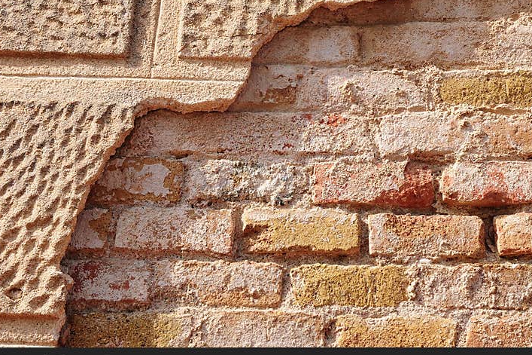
Q: How long would the yellow brick at pixel (395,332) be if I held it up to a ruler, in centimetres? No need to be exact.
A: ~24 cm.
Q: Depth of the yellow brick at pixel (395,332) from the viewer, in centimetres? No need to be exact.
A: ~202 cm.
